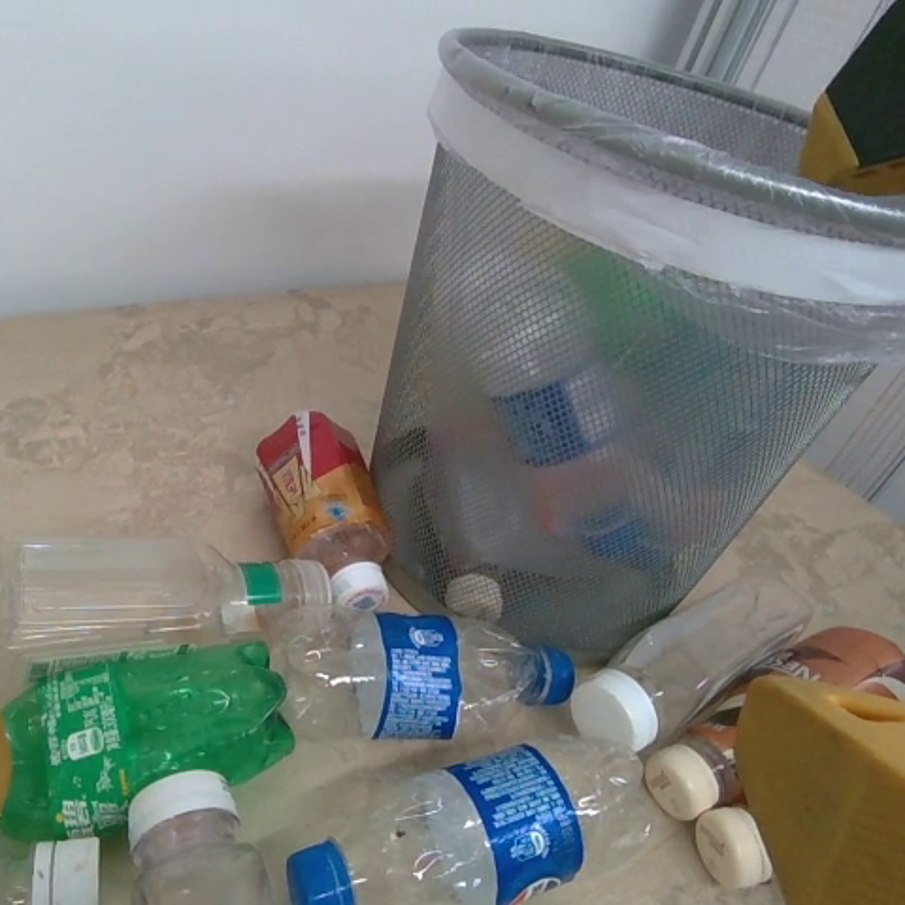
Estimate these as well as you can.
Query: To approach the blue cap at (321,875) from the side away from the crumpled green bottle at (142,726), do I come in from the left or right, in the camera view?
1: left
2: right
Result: 2
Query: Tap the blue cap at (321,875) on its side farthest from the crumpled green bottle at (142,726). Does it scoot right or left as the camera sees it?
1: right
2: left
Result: 2
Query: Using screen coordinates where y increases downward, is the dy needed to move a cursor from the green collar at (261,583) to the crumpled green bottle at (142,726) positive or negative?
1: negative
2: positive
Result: 2
